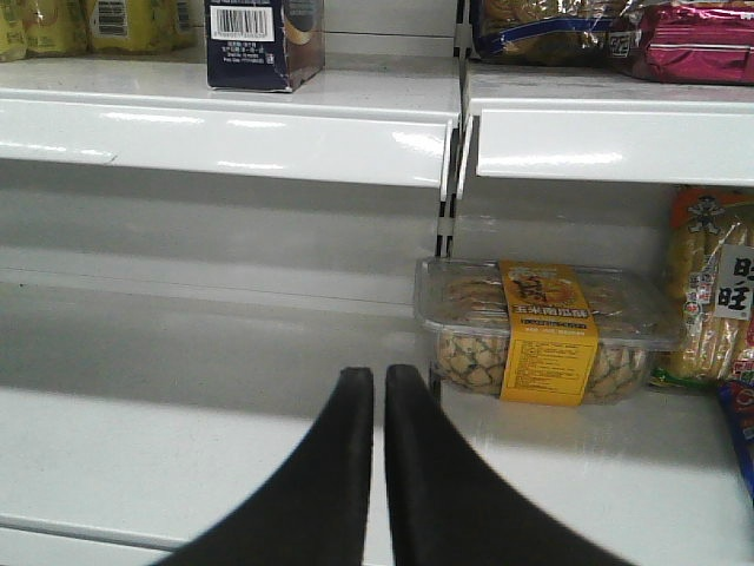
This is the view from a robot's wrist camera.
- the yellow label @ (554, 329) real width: 7.1 centimeters
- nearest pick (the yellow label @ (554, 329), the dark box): the dark box
